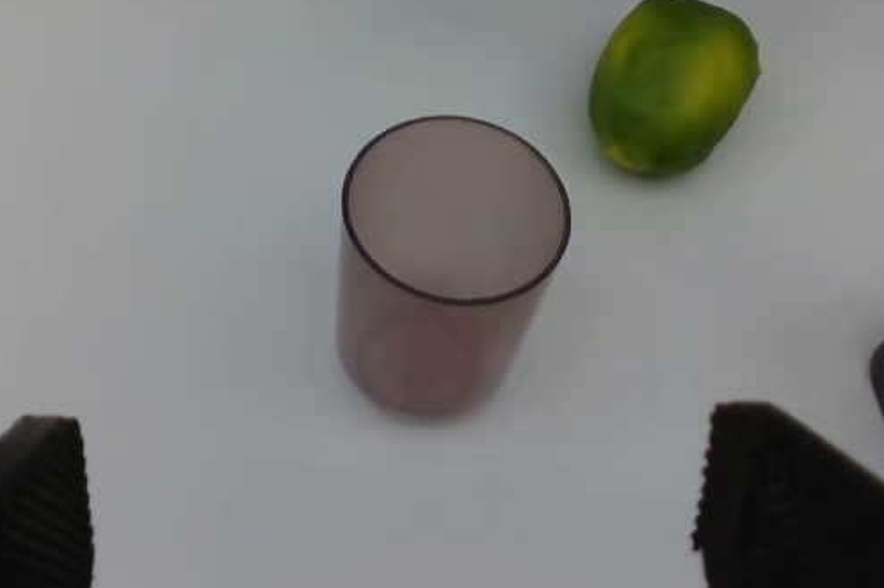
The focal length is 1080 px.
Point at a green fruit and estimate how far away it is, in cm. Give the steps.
Pixel: (680, 68)
Endpoints: (628, 170), (710, 6)
Size in pixels = √((710 − 628)² + (170 − 6)²) = 183 px
True size ≈ 7.5 cm
Depth = focal length × true size / size in pixels = 1080 × 7.5 / 183 = 44.3 cm
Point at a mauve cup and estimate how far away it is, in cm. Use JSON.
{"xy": [454, 208], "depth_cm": 37.1}
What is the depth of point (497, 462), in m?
0.388
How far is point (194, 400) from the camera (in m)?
0.392
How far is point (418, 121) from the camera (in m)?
0.346
